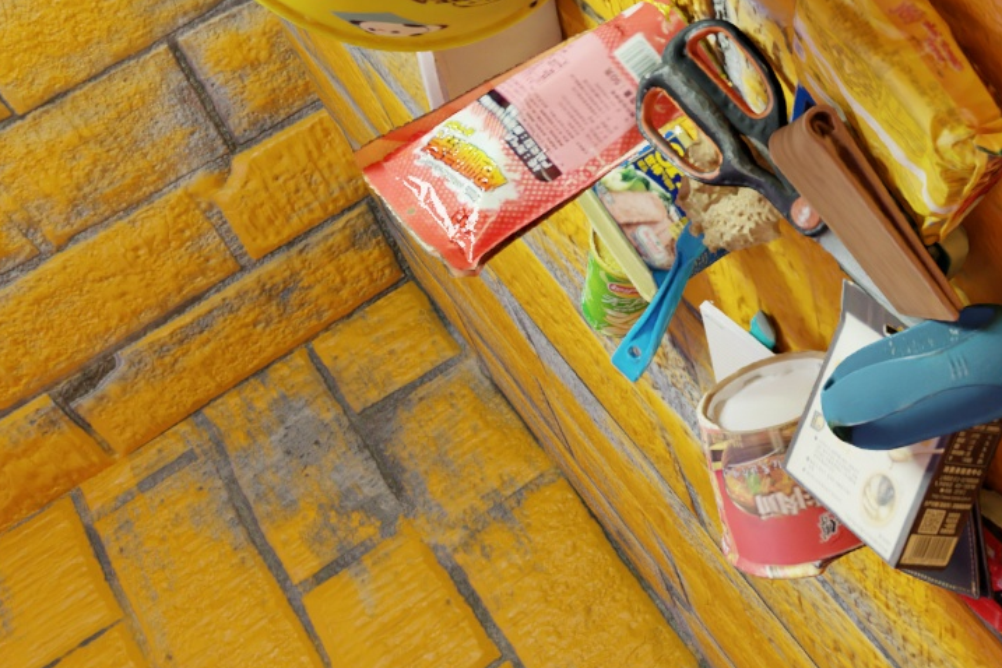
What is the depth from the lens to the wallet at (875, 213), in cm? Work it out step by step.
Edges: (791, 122), (953, 321)
Actual span across the view ≈ 12.2 cm
Span in pixels = sqrt((953 - 791)^2 + (321 - 122)^2) = 257 px
Focal length ≈ 1280 px
Distance from the camera = focal length * actual span / span in pixels = 1280 * 12.2 / 257 = 60.8 cm
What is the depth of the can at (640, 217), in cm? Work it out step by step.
Edges: (578, 199), (654, 297)
Actual span across the view ≈ 8.6 cm
Span in pixels = sqrt((654 - 578)^2 + (297 - 199)^2) = 124 px
Distance from the camera = focal length * actual span / span in pixels = 1280 * 8.6 / 124 = 88.8 cm
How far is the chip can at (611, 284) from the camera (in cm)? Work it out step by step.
Edges: (589, 237), (644, 310)
Actual span across the view ≈ 8.0 cm
Span in pixels = sqrt((644 - 589)^2 + (310 - 237)^2) = 91 px
Distance from the camera = focal length * actual span / span in pixels = 1280 * 8.0 / 91 = 112.5 cm
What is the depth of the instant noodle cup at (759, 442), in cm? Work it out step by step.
Edges: (753, 361), (798, 578)
Actual span across the view ≈ 15.1 cm
Span in pixels = sqrt((798 - 753)^2 + (578 - 361)^2) = 222 px
Distance from the camera = focal length * actual span / span in pixels = 1280 * 15.1 / 222 = 87.1 cm
